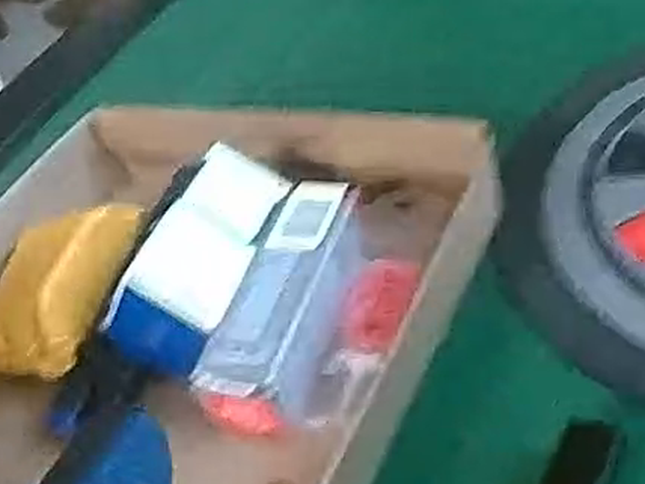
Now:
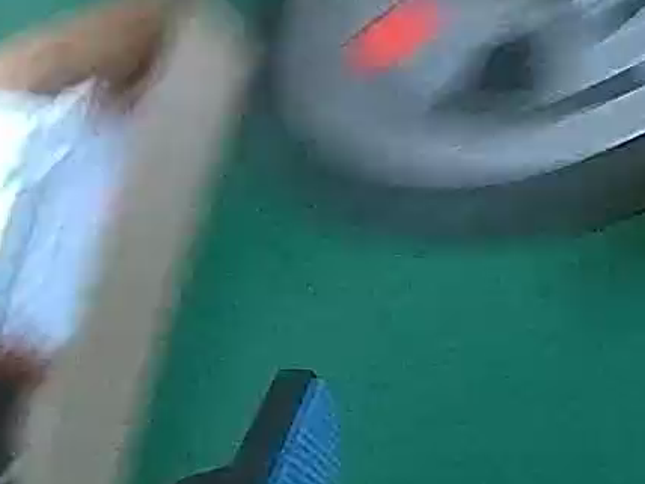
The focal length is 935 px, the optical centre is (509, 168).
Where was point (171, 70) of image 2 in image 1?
[464, 204]
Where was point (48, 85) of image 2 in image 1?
[295, 168]
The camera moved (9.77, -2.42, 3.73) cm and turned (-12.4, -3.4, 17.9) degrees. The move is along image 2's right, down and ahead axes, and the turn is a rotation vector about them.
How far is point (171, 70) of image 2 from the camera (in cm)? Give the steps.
In image 1: (464, 204)
Lens distortion: too large to triangulate
Depth by eye ~ 26.0 cm
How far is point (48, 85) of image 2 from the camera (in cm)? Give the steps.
In image 1: (295, 168)
Lens distortion: too large to triangulate
Depth by eye ~ 32.8 cm
